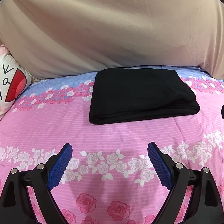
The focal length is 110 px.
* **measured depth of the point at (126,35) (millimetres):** 282
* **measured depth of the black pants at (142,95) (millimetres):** 251
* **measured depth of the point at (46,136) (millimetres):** 238
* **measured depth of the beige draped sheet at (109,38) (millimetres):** 296
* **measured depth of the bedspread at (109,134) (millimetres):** 229
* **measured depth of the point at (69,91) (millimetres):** 383
